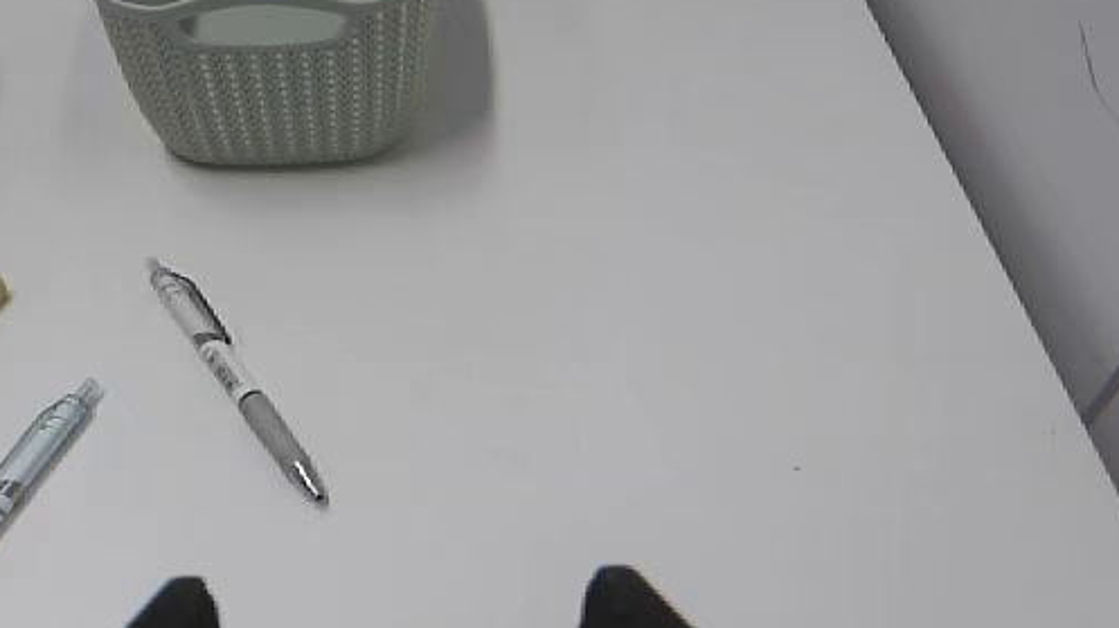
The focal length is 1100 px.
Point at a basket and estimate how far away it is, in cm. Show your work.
Pixel: (271, 48)
Endpoints: (113, 48), (428, 48)
Span in pixels = 428 - 113 = 315 px
Real span ≈ 13.3 cm
Depth = focal length * real span / span in pixels = 1100 * 13.3 / 315 = 46.4 cm
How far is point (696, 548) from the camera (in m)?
0.389
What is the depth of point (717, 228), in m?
0.488
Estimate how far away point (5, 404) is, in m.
0.432
